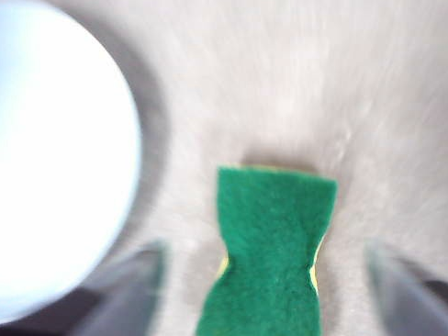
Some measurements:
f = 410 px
What's the vertical misalignment between the gripper heading and the sponge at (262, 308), seen in the wrist cam? No need to be exact. Answer: Down: 7 centimeters
Please estimate how far the sponge lies ahead of the gripper tips along its pointing axis. No need to be exact. Answer: 6 centimeters
